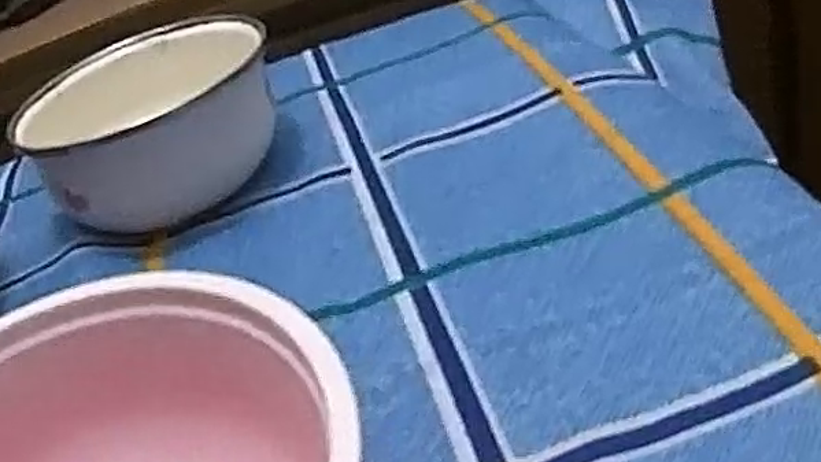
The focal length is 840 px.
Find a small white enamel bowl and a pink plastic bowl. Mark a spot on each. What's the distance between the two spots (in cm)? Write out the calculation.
Small white enamel bowl: pixel (159, 124), depth ~ 26.6 cm
Pink plastic bowl: pixel (99, 390), depth ~ 17.9 cm
Gap in the image plane ~ 7.6 cm
Depth gap = 26.6 - 17.9 = 8.7 cm
Total distance = sqrt(gap in the image plane**2 + depth gap**2) = sqrt(7.6**2 + 8.7**2) = 11.6 cm
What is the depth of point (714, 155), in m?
0.24
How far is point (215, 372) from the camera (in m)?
0.17
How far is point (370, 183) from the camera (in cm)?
29.0
